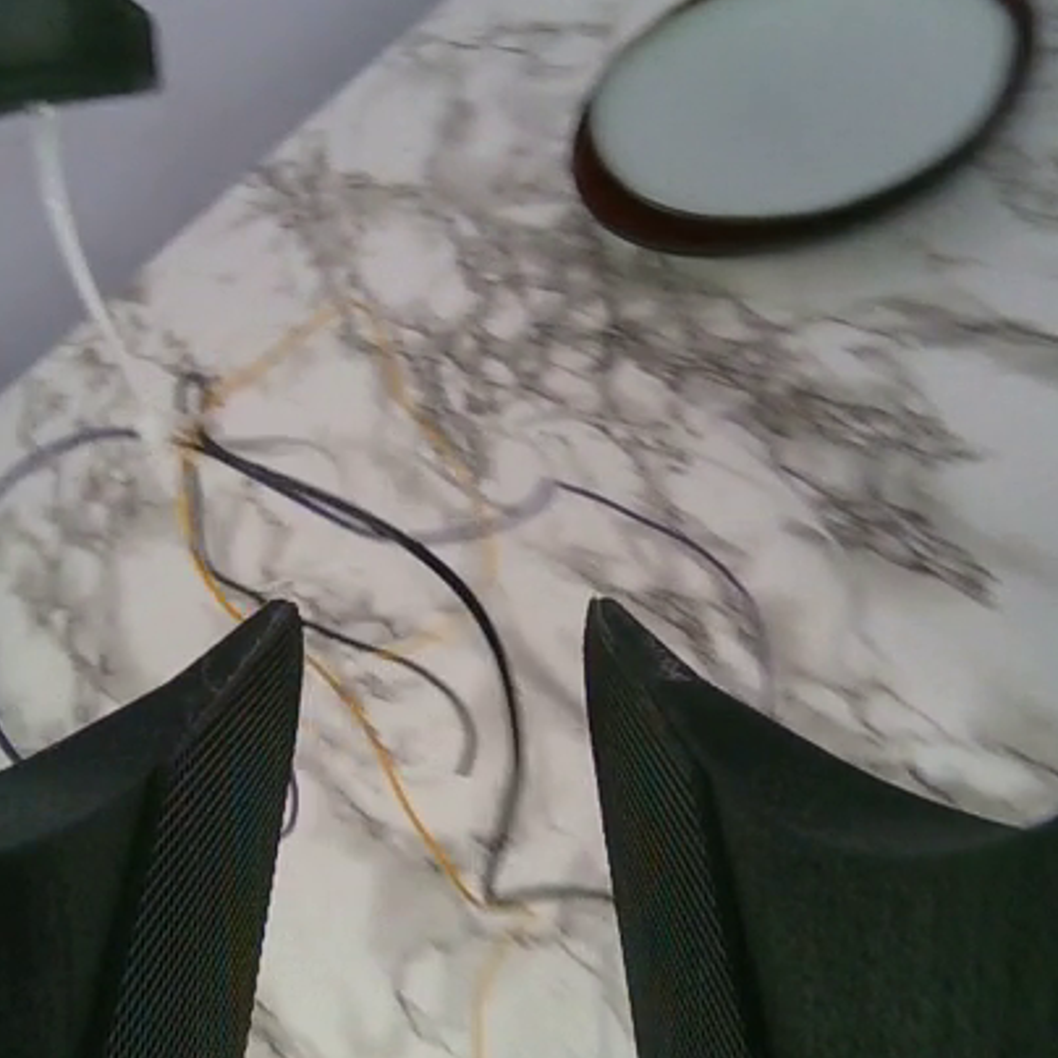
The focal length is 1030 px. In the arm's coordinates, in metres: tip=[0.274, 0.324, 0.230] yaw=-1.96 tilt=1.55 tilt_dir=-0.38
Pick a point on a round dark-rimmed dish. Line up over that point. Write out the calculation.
Round dark-rimmed dish: at (640, 221)
Where the gripper would land: (775, 969)
Error right in the image ~ 0.008 m, ignoring height (the point only appears left of the landing spot because of the viewpoint)
Error up in the image ~ 0.306 m
Image right, in the arm's axes = (cos(yaw), sin(yaw)) = (cos(-1.96), sin(-1.96)) = (-0.379, -0.925)
Image up, in the arm's axes = (-sin(yaw), cos(yaw)) = (0.925, -0.379)
Move = error right * image right + error up * image up = 0.008 * (-0.379, -0.925) + 0.306 * (0.925, -0.379) = (0.280, -0.123) m
Target = tip + move = (0.274, 0.324) + (0.280, -0.123) = (0.554, 0.201) m
Distance to move = sqrt(0.280**2 + (-0.123)**2) = 0.306 m
Lined up before the move (within 0.02 m)? 0.306 >= 0.02, so no
